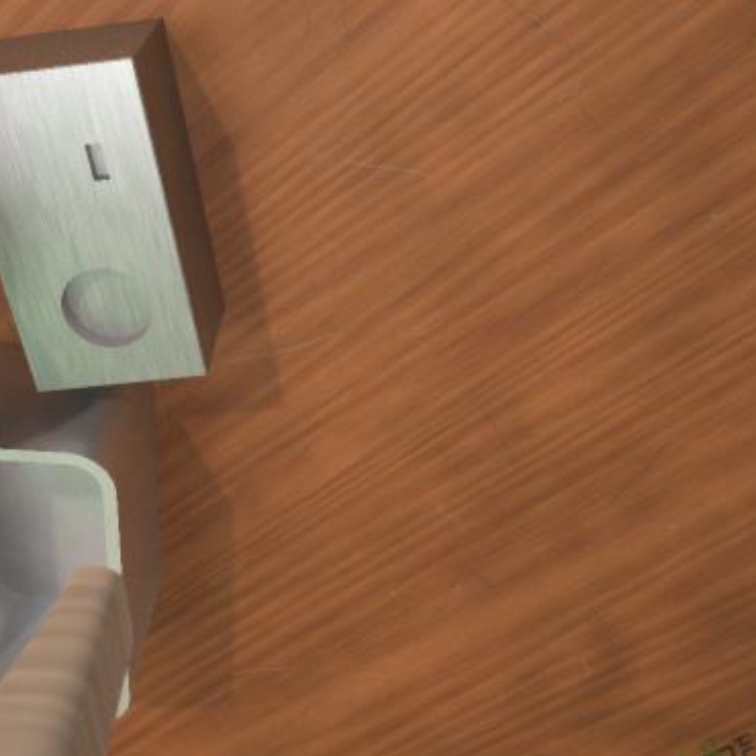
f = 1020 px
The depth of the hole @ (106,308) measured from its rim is 6 mm.
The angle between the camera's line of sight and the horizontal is 57°.
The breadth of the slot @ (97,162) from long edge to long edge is 5 mm.
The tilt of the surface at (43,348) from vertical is 90°.
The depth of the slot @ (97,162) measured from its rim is 4 mm.
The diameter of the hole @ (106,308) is 28 mm.
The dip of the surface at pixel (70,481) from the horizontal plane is 0°.
